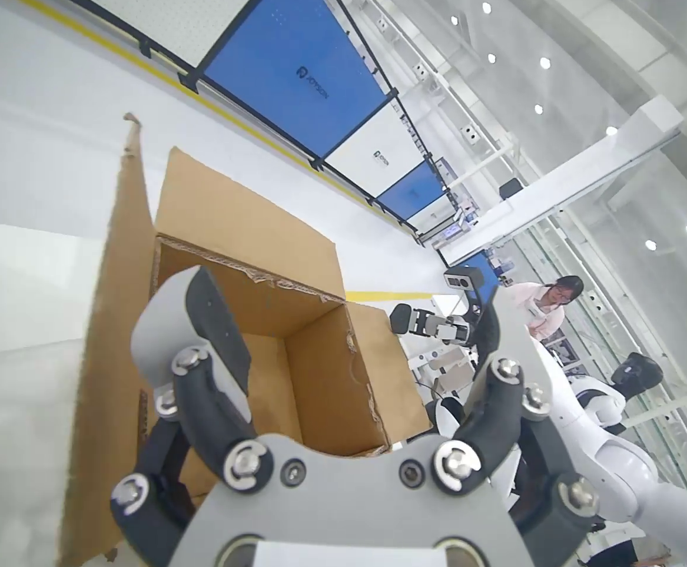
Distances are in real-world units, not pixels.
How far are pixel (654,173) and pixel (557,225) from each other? About 2004 millimeters.
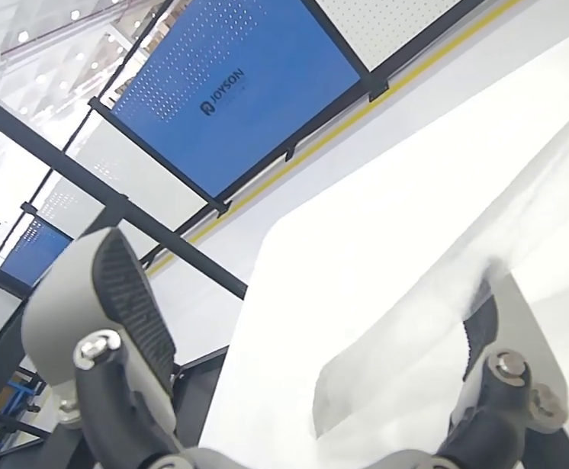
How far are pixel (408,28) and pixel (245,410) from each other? About 2194 millimeters.
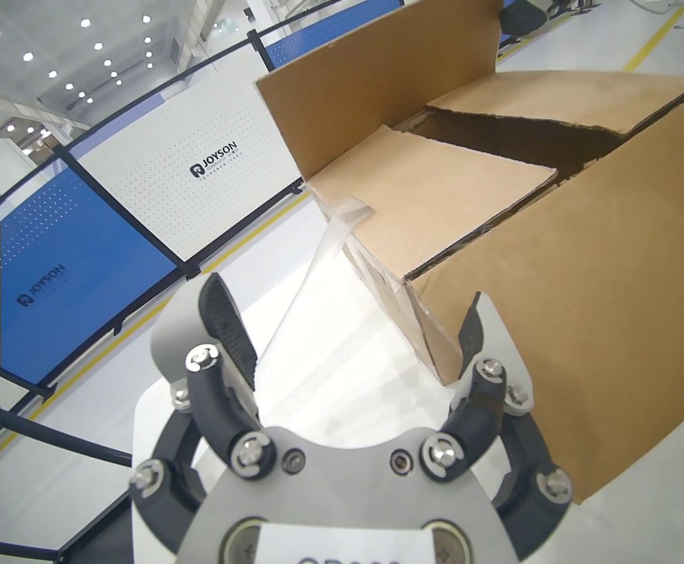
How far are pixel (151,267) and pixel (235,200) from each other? About 856 millimeters.
